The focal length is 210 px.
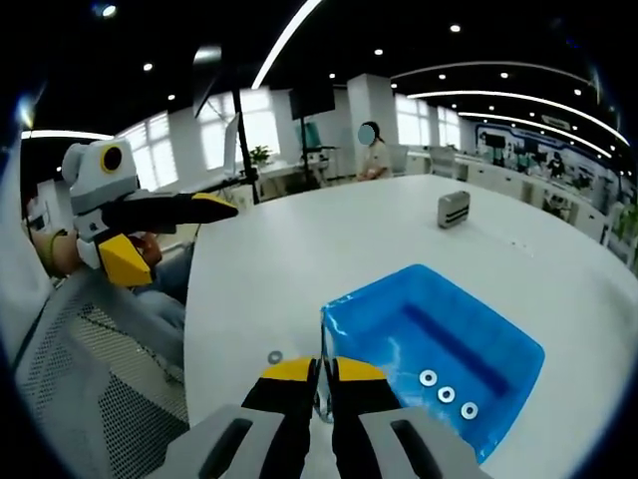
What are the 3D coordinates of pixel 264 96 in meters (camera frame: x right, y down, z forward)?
(-1.157, -3.232, 3.233)

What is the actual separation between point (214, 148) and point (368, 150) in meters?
2.98

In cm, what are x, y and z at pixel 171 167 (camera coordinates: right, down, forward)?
(-287.4, -171.2, 301.5)

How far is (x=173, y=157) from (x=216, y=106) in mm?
1283

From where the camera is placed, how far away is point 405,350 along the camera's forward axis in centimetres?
17.1

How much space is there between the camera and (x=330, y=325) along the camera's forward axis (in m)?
0.15

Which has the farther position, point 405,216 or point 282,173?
point 282,173

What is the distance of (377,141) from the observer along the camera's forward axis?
1.96m

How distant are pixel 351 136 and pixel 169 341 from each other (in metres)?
4.99

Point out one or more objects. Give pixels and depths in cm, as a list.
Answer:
- shallow blue plastic container (361,329): 19.5 cm

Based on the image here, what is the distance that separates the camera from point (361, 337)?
0.632 feet

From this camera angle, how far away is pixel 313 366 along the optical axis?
0.300 feet

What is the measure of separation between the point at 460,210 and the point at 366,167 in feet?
6.49

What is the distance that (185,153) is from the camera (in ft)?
9.98

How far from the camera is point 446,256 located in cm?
30.2

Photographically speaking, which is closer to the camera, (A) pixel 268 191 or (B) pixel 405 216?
(B) pixel 405 216

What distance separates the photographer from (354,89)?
3.16m

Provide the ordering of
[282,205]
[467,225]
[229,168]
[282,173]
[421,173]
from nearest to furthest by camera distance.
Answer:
[467,225], [282,205], [229,168], [282,173], [421,173]
